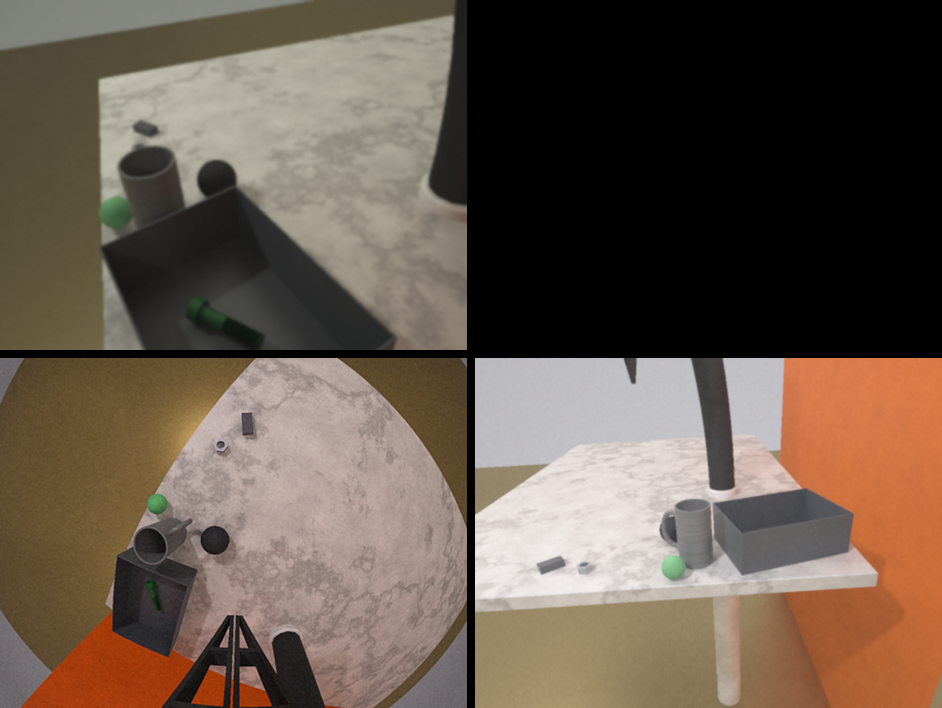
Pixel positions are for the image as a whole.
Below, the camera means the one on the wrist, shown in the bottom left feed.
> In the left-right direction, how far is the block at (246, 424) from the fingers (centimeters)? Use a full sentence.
To be in line with the block at (246, 424), the fingertips should slide 1.9 centimeters right.
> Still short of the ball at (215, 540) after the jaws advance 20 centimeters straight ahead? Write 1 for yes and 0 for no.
1
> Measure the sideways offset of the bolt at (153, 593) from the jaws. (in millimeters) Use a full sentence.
I need to move sideways to line up with the bolt at (153, 593), and the move is 197 millimeters left.
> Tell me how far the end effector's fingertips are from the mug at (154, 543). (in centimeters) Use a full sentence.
The straight-line distance between the gripper tips and the mug at (154, 543) is 32.6 centimeters.
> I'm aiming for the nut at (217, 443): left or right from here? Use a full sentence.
Measured against the claw, the nut at (217, 443) lies left.
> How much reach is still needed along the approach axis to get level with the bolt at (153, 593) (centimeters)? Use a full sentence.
In the pointing direction, the distance still to close between the jaws and the bolt at (153, 593) is 29.4 centimeters.
